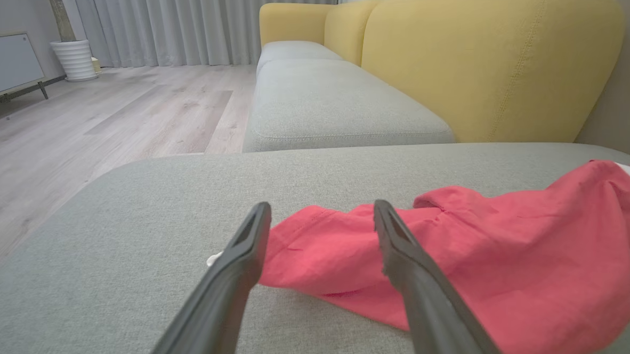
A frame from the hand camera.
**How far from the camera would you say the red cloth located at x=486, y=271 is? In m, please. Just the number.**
0.197

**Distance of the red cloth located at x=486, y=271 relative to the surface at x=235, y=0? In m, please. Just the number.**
3.856

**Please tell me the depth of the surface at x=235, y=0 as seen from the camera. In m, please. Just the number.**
3.169

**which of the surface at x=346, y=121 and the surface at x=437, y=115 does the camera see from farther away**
surface at x=437, y=115

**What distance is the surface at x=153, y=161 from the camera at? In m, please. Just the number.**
0.452

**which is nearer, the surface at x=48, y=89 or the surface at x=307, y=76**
surface at x=307, y=76

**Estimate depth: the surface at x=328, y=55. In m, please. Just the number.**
1.814

